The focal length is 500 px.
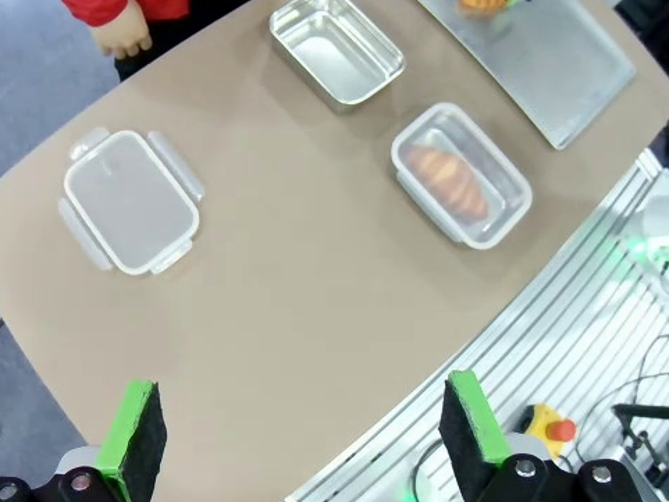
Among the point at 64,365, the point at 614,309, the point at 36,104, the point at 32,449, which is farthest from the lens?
the point at 36,104

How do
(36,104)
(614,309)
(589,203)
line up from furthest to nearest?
1. (36,104)
2. (614,309)
3. (589,203)

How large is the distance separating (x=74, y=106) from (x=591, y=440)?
5.707ft

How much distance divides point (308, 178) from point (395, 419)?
0.41 metres

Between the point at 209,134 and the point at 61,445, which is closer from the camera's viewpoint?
the point at 209,134

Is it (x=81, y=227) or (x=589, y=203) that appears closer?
(x=81, y=227)

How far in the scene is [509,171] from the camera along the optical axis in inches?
26.32

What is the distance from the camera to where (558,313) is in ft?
2.81

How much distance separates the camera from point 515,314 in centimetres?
84.3

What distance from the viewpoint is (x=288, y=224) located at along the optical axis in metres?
0.66

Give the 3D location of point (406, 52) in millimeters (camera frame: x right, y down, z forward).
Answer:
(116, -309, 741)

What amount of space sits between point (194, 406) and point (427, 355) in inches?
12.35

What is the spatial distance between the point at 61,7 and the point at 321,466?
5.992 feet

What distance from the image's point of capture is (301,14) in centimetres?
70.5

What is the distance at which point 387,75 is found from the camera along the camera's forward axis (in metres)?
0.71

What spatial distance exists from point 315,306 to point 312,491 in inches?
12.68

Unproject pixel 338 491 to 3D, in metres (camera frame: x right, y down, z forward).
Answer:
(0.011, 0.385, 0.746)

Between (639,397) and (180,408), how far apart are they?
85.4cm

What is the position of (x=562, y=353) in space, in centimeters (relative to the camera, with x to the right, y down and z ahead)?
(41.8, 18.6, 84.5)

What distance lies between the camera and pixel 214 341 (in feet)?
2.04

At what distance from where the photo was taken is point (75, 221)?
2.012 feet

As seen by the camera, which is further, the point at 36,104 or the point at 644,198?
the point at 36,104

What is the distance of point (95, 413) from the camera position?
583mm
